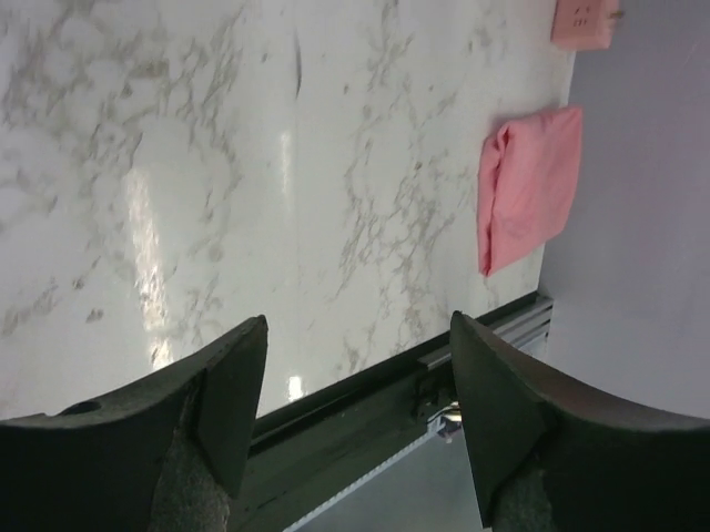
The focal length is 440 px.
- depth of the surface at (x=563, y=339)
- approximately 33.3 in
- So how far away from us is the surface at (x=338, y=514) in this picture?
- approximately 21.1 in
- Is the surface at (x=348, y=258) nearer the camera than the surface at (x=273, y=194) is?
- nope
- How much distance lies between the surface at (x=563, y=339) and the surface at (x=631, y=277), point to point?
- approximately 7.1 in
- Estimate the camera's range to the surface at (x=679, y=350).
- approximately 27.6 in
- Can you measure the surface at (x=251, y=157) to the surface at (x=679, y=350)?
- approximately 29.0 in
